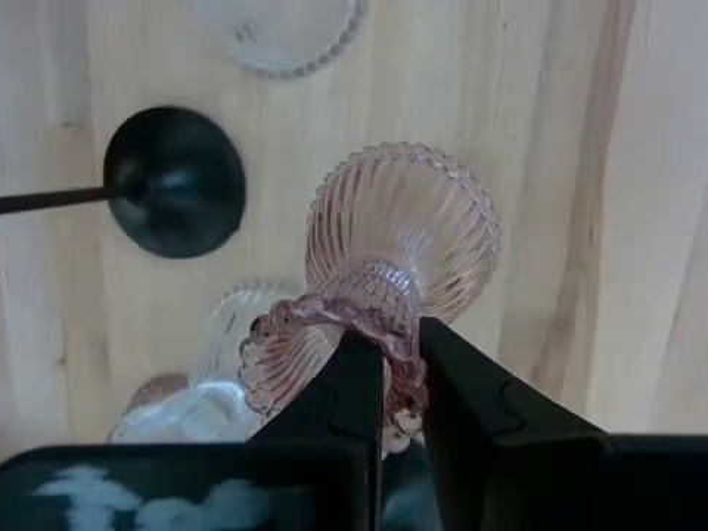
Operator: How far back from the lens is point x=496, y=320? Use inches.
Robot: The distance from the camera to point x=496, y=320 is 10.0 inches.
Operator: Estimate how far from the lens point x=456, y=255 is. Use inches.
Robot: Point x=456, y=255 is at a depth of 4.9 inches.
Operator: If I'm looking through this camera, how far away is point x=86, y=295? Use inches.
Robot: The distance between the lens and point x=86, y=295 is 12.1 inches.
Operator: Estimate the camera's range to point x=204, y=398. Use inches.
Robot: Looking through the camera, point x=204, y=398 is about 8.7 inches away.
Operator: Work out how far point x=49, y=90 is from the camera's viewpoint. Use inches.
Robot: The z-distance from the camera to point x=49, y=90 is 11.0 inches.
